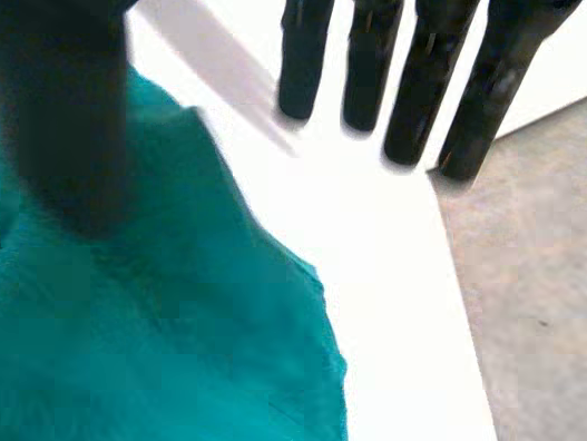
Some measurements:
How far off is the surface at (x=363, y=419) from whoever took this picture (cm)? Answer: about 30.6 cm
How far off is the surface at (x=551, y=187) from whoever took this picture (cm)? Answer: about 69.6 cm
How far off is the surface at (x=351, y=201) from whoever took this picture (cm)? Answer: about 45.9 cm
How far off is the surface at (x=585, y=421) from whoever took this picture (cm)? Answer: about 50.7 cm
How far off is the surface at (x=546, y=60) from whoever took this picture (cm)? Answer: about 70.9 cm
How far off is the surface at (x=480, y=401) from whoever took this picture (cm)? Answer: about 55.5 cm
